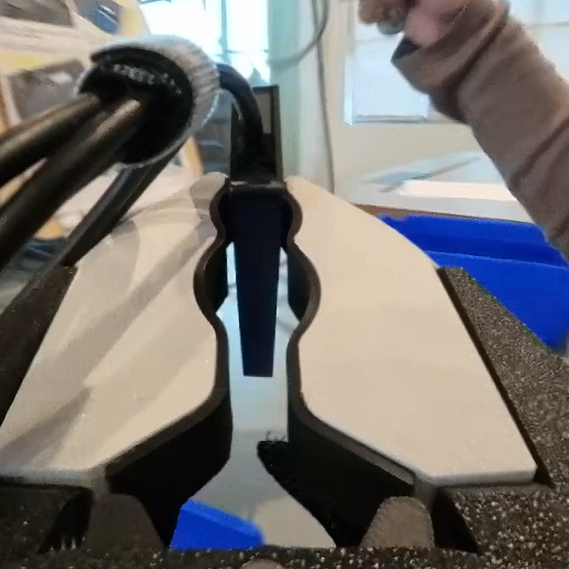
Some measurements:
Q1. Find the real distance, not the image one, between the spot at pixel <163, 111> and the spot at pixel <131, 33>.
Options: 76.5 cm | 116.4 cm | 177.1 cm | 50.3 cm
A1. 76.5 cm

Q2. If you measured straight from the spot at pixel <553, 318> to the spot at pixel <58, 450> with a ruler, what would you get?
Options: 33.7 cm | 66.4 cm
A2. 66.4 cm

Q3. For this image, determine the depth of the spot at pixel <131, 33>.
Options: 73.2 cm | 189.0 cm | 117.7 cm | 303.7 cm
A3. 73.2 cm

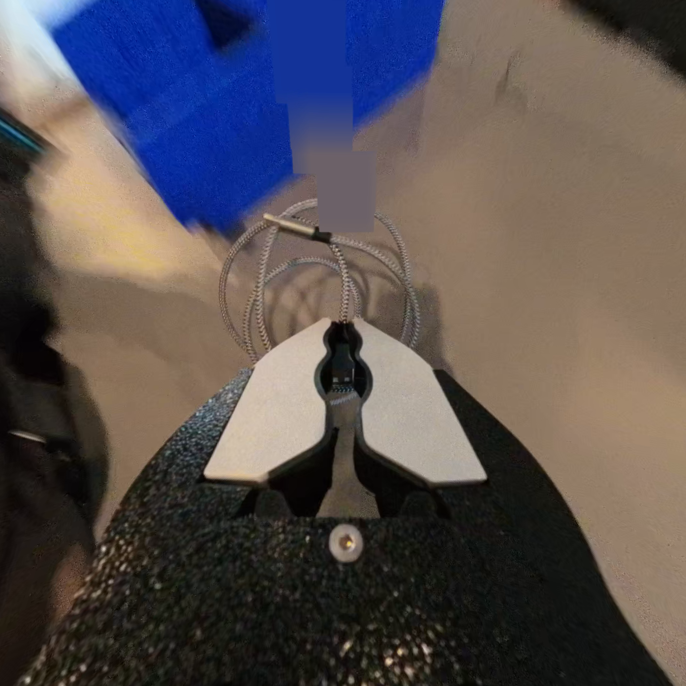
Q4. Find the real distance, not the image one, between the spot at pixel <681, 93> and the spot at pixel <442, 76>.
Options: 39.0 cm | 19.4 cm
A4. 19.4 cm

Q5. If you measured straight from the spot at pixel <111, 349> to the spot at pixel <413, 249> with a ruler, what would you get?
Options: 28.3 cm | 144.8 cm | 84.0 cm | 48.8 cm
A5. 28.3 cm

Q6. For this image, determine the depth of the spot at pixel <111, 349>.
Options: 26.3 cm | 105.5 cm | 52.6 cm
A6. 26.3 cm

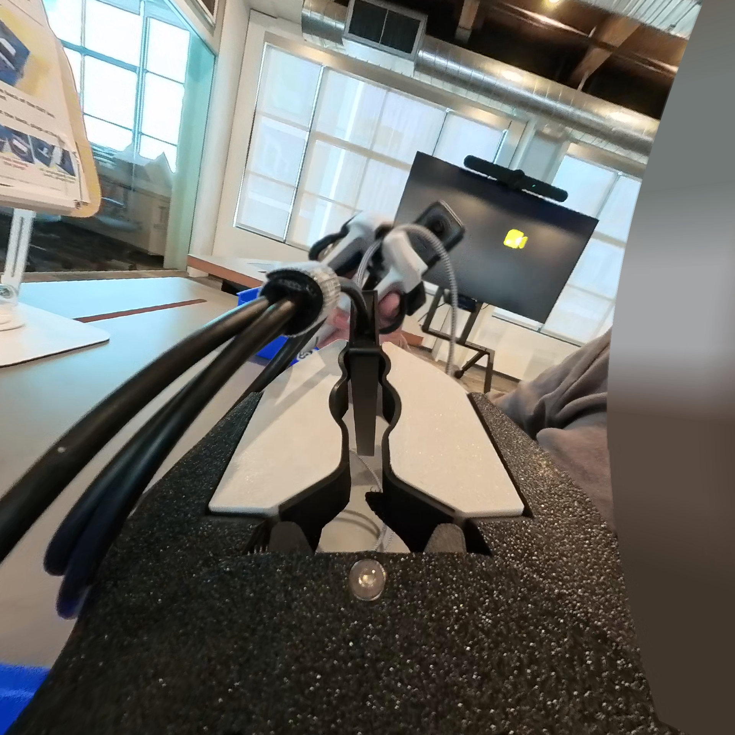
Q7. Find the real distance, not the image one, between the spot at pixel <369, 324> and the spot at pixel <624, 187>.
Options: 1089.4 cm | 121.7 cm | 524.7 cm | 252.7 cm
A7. 524.7 cm

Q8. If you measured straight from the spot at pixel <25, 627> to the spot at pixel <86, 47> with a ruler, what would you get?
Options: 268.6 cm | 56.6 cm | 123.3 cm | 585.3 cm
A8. 585.3 cm

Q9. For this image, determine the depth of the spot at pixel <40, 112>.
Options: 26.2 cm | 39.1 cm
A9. 39.1 cm

